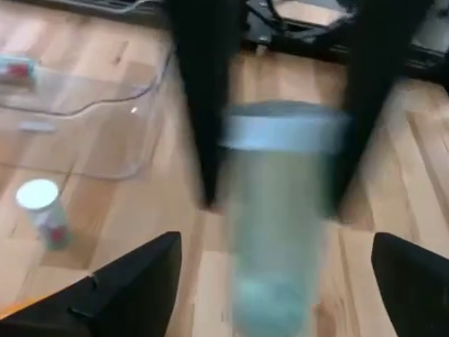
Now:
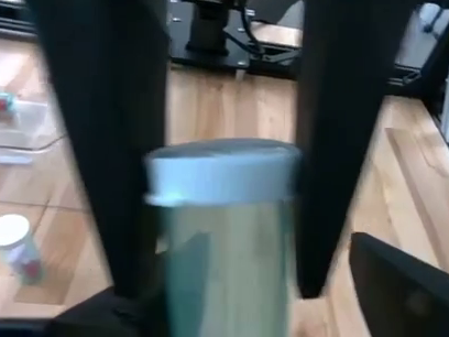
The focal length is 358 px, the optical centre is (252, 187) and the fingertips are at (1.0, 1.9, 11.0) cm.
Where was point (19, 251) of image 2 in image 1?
[46, 216]
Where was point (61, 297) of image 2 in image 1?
[85, 263]
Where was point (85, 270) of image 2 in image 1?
[110, 235]
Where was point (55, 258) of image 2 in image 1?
[80, 224]
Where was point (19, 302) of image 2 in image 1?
[45, 266]
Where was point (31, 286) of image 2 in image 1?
[56, 251]
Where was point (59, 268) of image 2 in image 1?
[84, 234]
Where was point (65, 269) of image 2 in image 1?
[90, 235]
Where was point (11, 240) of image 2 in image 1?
[43, 204]
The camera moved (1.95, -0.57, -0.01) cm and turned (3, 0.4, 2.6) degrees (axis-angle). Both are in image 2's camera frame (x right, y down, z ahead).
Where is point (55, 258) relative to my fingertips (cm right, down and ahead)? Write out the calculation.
In image 1: (80, 224)
Lens distortion: small
With the camera's turn undone = (80, 224) rotated by (-3, -0.4, -2.6) degrees = (78, 251)
Disparity in x = 78 - 55 = 23 px
Pixels from centre = 78 - 252 = -174 px
Depth = (focal length × move right - pixels from centre × move ahead) / disparity = (358 × 1.95 - (-174) × (-0.01)) / 23 = (698.1 - 1.74) / 23 = 696.36 / 23 = 30.3 cm
Right of the camera = (x - centre x) × depth / focal length = (55 - 252) × 30.3 / 358 = -16.7 cm
Down from the camera = (y - centre y) × depth / focal length = (258 - 187) × 30.3 / 358 = 6.0 cm
From the fingertips = (right, down, depth) - fingertips = (-16.7, 6.0, 30.3) - (1.0, 1.9, 11.0) = (-17.7, 4.1, 19.3) cm
Would closing now pinch that exact spot? no
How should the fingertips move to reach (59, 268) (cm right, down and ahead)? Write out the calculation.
In image 1: (84, 234)
Lens distortion: small
With the camera's turn undone = (84, 234) rotated by (-3, -0.4, -2.6) degrees = (82, 261)
Disparity in x = 82 - 59 = 23 px
Pixels from centre = 82 - 252 = -170 px
Depth = (focal length × move right - pixels from centre × move ahead) / disparity = (358 × 1.95 - (-170) × (-0.01)) / 23 = (698.1 - 1.7) / 23 = 696.4 / 23 = 30.3 cm
Right of the camera = (x - centre x) × depth / focal length = (59 - 252) × 30.3 / 358 = -16.3 cm
Down from the camera = (y - centre y) × depth / focal length = (268 - 187) × 30.3 / 358 = 6.9 cm
From the fingertips = (right, down, depth) - fingertips = (-16.3, 6.9, 30.3) - (1.0, 1.9, 11.0) = (-17.3, 5.0, 19.3) cm
Would closing now pinch that exact spot? no
